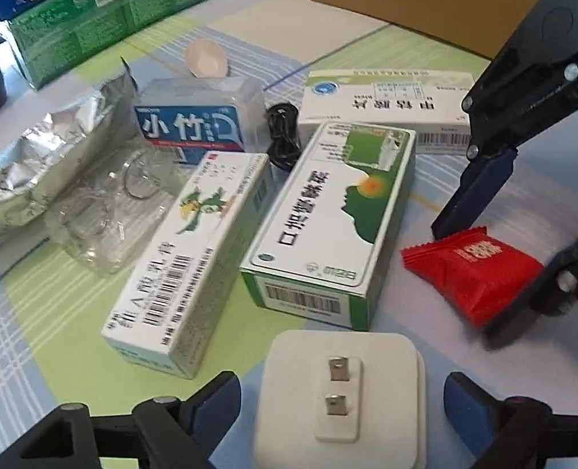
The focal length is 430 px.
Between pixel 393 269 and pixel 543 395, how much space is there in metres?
0.09

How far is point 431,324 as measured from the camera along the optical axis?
180mm

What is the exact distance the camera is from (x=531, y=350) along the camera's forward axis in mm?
164

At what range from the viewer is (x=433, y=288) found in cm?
19.1

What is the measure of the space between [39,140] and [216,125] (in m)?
0.12

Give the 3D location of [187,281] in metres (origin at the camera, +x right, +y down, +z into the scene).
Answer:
(-0.043, 0.019, 0.179)

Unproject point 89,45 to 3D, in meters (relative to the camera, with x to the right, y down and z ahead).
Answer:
(-0.238, -0.223, 0.428)

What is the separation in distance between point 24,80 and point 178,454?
54.5 cm

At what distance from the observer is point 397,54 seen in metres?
0.35

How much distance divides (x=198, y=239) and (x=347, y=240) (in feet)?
0.22

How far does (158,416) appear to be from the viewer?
0.09 m

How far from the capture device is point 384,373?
5.06 inches

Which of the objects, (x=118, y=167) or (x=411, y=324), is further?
(x=118, y=167)

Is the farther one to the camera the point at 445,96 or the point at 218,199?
the point at 445,96

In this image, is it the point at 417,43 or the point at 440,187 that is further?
the point at 417,43

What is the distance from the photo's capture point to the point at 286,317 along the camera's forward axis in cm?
19.0

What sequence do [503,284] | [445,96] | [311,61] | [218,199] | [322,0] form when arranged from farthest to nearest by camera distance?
[322,0] > [311,61] > [445,96] > [218,199] > [503,284]

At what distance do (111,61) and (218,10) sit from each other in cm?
14.8

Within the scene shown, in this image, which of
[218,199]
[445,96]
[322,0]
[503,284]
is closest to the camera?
[503,284]

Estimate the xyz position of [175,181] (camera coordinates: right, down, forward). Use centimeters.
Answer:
(-6.7, -3.2, 24.7)

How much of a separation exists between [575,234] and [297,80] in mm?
235

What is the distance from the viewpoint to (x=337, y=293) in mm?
168

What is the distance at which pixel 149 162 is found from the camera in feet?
0.80
